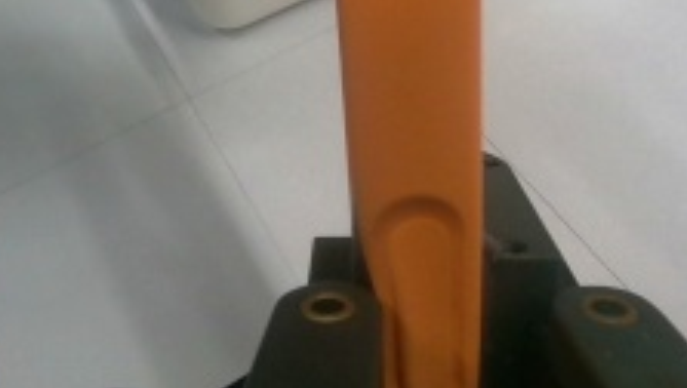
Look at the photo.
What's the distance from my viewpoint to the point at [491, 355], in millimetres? Maybe 82 millimetres.
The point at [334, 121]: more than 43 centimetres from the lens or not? No
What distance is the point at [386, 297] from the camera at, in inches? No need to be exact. It's 3 inches away.
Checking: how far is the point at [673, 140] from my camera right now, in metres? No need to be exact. Approximately 0.25 metres.
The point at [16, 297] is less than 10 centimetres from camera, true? No
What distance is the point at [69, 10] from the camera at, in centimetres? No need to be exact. Its depth is about 34 centimetres.
